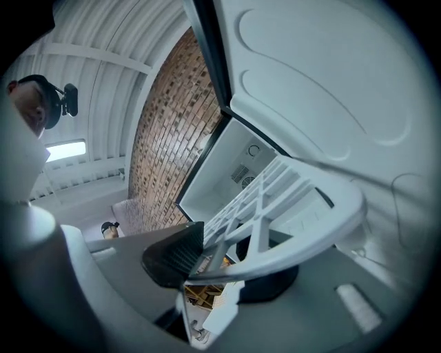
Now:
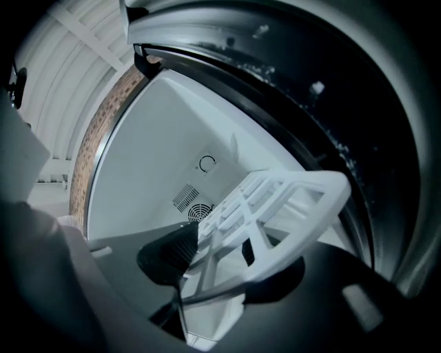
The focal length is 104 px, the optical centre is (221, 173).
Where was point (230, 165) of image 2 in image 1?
[269, 151]
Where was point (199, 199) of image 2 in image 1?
[249, 174]
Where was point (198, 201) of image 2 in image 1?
[249, 175]
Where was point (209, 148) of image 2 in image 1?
[253, 140]
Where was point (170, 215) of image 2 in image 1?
[229, 185]
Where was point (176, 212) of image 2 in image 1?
[233, 183]
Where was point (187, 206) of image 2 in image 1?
[240, 179]
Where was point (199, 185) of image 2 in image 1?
[249, 164]
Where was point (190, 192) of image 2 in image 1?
[243, 170]
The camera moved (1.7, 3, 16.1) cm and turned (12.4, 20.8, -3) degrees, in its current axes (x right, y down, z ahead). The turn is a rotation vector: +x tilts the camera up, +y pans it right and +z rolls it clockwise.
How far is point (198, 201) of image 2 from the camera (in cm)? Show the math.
Match in image 1: (249, 175)
Lens distortion: small
Corrected for the turn = (249, 175) rotated by (-12.4, -20.8, 3) degrees = (210, 198)
Shift in x = 210 − 198 = 12 px
Pixels from centre = 210 − 221 = -11 px
Depth = (focal length × move right − pixels from centre × move ahead) ÷ shift = (104 × 1.7 − (-11) × 16.1) ÷ 12 = (176.8 − (-177.1)) ÷ 12 = 353.9 ÷ 12 = 29.5 cm
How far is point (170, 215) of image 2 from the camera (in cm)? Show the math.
Match in image 1: (229, 185)
Lens distortion: too large to triangulate
Depth by eye ≈ 30.0 cm
